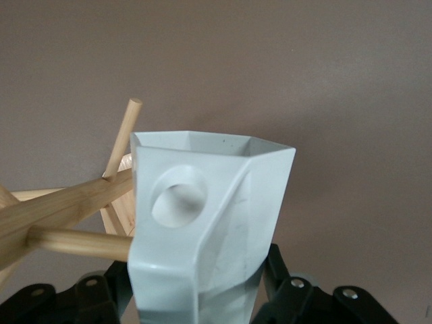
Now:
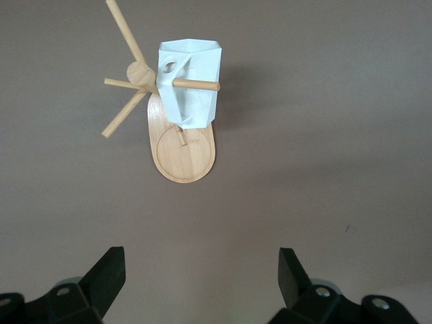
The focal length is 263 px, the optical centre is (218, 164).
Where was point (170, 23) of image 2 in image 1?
[110, 70]
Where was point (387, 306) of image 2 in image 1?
on the gripper
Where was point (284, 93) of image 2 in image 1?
[296, 139]
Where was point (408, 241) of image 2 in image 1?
out of view
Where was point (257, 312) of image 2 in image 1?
out of view
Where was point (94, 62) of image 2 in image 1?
[4, 147]
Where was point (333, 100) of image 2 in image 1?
[367, 135]
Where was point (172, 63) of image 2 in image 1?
moved
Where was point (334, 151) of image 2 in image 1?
[384, 206]
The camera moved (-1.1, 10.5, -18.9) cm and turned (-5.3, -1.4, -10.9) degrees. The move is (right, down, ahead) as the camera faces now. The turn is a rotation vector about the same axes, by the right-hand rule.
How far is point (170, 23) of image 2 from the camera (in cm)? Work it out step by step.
Match in image 1: (110, 70)
Lens distortion: small
Without the rotation = (110, 70) rotated by (5.3, 1.4, 10.9) degrees = (136, 24)
Shift in x = 136 - 170 = -34 px
Pixels from centre = 136 - 218 = -82 px
Depth = (focal length * move right - pixels from centre * move ahead) / shift = (263 * (-1.1) - (-82) * (-18.9)) / (-34) = (-289.3 - 1549.8) / (-34) = -1839.1 / (-34) = 54.1 cm
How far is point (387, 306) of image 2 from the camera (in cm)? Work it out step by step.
Match in image 1: it moves with the camera, so can't triangulate
Estimated depth ~ 9.4 cm
